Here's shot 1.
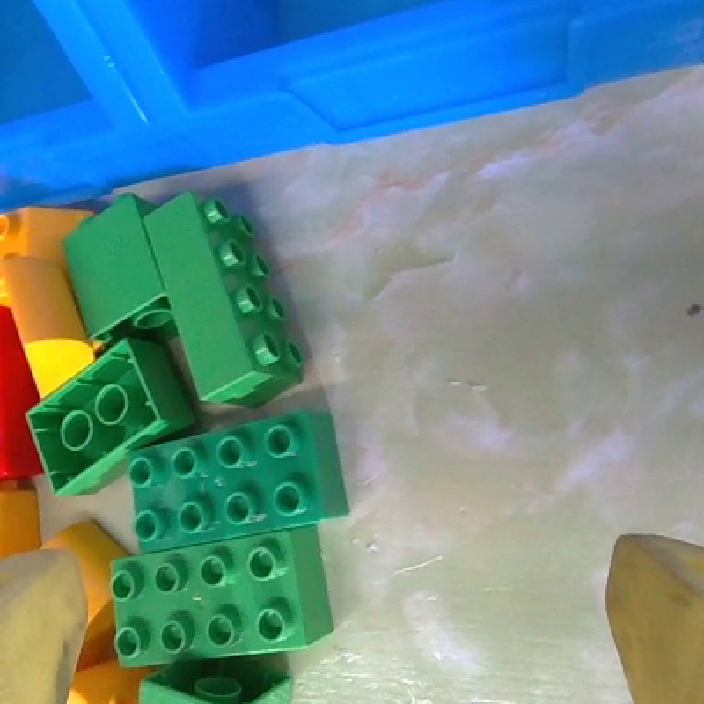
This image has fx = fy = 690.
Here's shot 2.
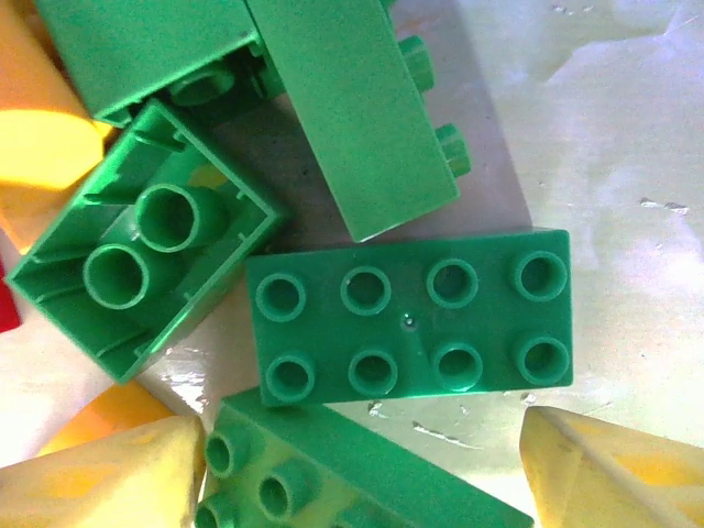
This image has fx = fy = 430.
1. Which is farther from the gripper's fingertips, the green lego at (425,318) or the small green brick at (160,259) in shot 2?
the small green brick
